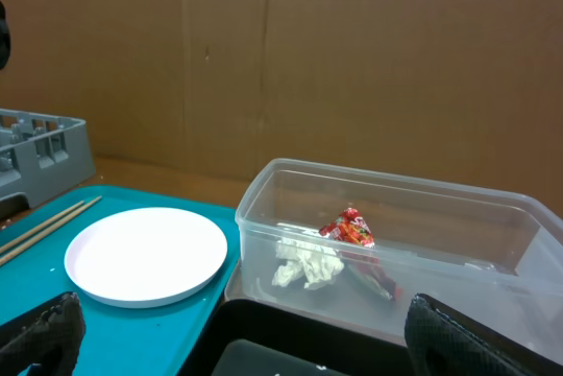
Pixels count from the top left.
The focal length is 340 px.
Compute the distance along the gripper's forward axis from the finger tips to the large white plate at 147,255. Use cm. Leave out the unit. 27.0
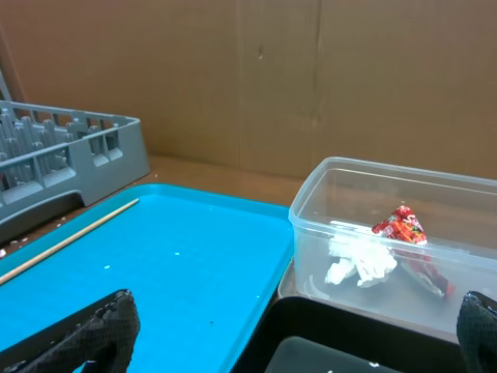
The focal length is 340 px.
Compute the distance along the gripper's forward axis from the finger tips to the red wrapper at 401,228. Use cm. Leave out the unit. 28.9
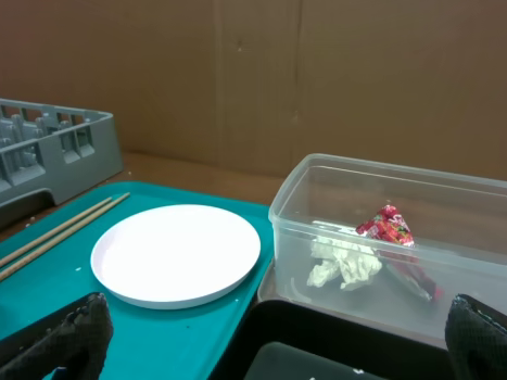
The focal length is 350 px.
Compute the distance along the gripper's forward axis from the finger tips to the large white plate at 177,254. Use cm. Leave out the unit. 27.0
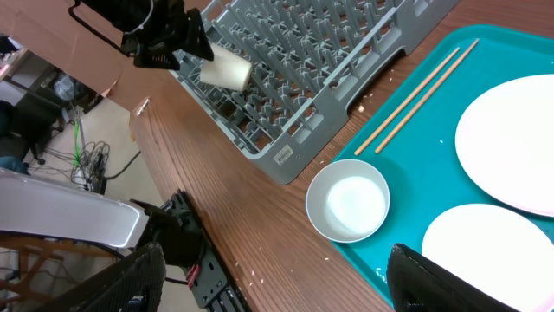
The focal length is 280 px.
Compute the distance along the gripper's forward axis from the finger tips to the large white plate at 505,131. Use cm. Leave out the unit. 28.0
